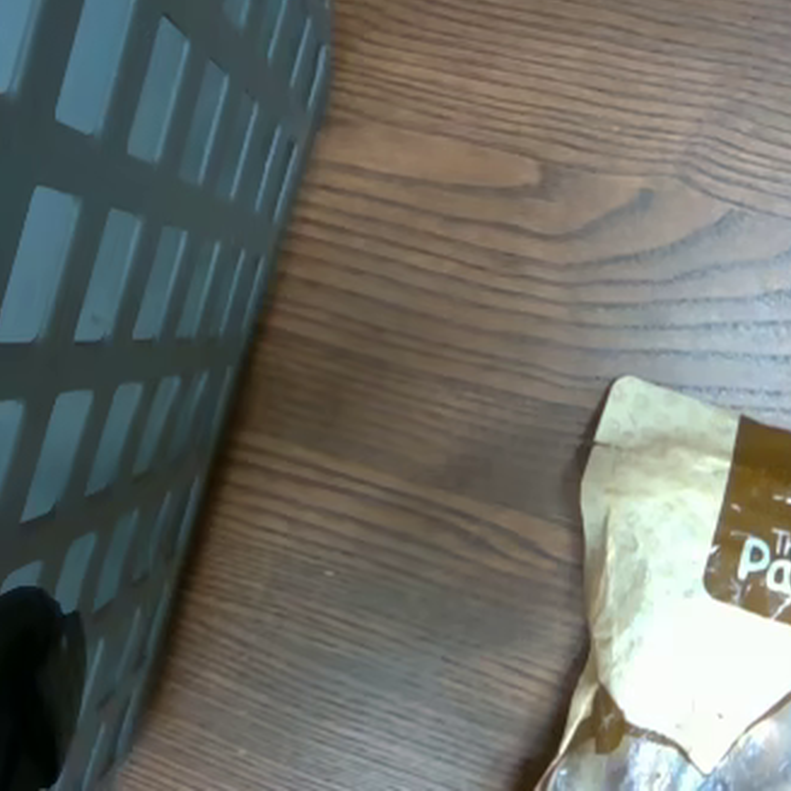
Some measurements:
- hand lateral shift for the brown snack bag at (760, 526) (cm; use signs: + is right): +9.8
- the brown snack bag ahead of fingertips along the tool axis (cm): 12.4
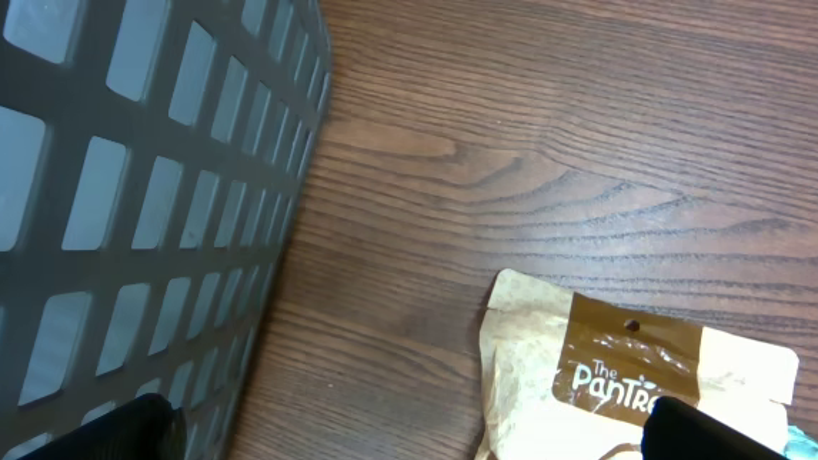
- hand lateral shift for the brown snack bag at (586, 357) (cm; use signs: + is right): +9.8
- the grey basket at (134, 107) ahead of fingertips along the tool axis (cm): 4.7
